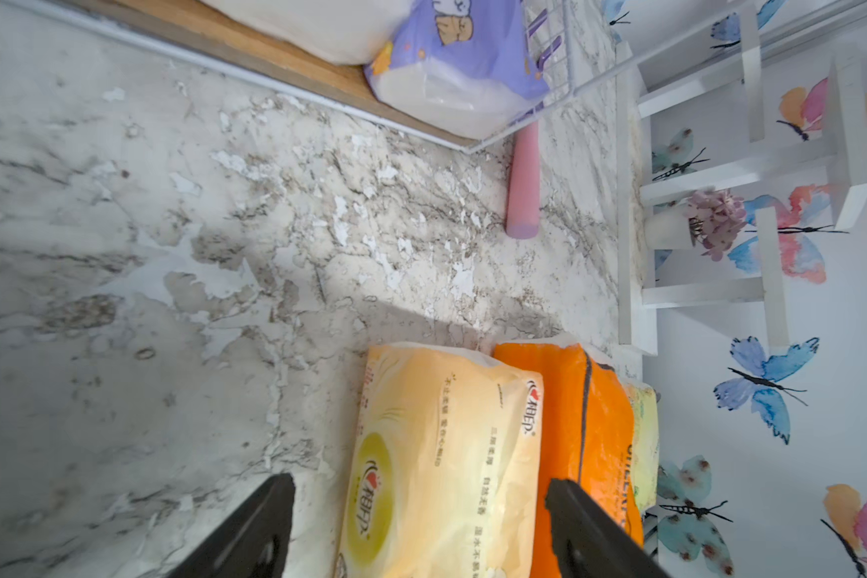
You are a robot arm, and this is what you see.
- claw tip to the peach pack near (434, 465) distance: 0.04 m
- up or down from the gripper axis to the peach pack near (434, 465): down
